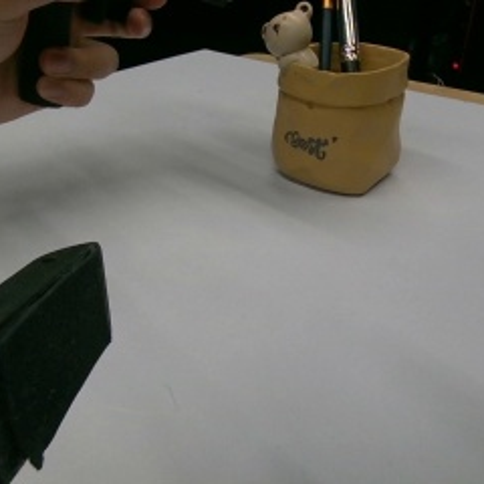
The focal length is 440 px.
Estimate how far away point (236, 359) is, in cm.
17.7
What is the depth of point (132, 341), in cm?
18.8
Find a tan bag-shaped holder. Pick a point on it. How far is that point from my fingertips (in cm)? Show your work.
Where the fingertips would meet: pixel (311, 267), depth ≈ 11.2 cm
Tan bag-shaped holder: pixel (339, 109), depth ≈ 24.7 cm
Ahead = object depth - fingertip depth = 24.7 - 11.2 = 13.5 cm
Right of the fingertips ≈ 2.6 cm
Down from the fingertips ≈ -8.1 cm
Total distance = sqrt(ahead^2 + right^2 + down^2) = sqrt(13.5^2 + 2.6^2 + (-8.1)^2) = 16.0 cm
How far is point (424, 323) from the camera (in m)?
0.188
